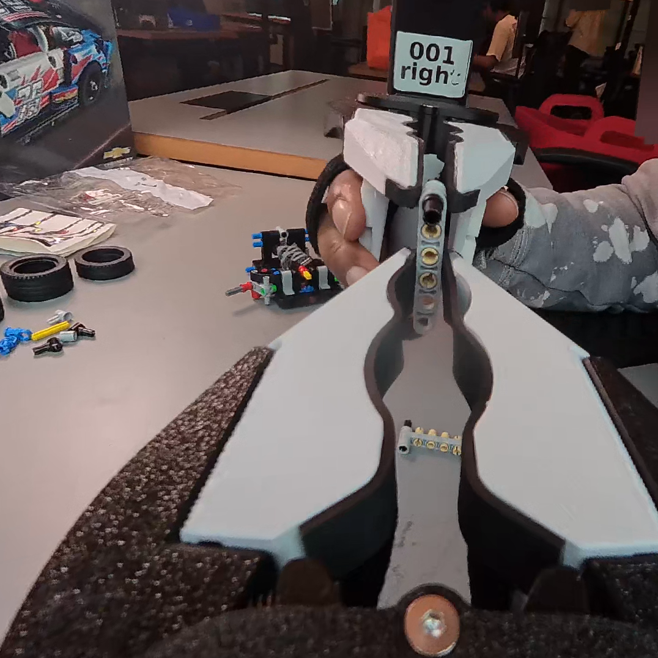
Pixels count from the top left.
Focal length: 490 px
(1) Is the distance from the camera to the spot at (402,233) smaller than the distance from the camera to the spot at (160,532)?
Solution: no
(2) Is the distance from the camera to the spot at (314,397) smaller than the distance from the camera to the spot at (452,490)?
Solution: yes
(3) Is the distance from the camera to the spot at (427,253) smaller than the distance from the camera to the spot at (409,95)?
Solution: yes
